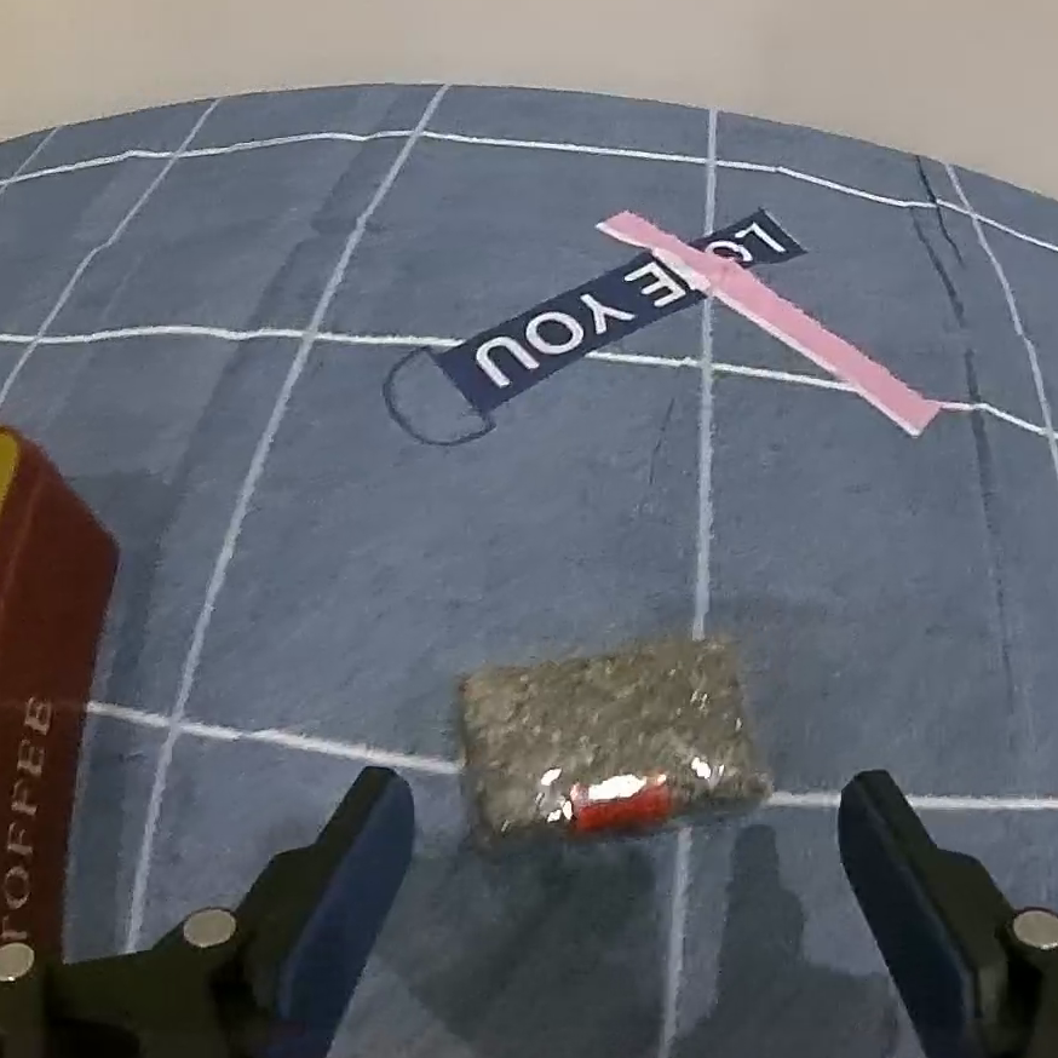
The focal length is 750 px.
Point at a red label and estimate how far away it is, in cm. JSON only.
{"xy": [624, 810], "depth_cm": 13.8}
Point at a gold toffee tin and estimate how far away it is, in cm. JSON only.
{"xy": [33, 610], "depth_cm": 13.6}
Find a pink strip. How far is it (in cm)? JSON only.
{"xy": [803, 327], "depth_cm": 23.6}
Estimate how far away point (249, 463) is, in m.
0.193
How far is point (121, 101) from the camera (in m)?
0.283
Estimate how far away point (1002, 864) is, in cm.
16.1
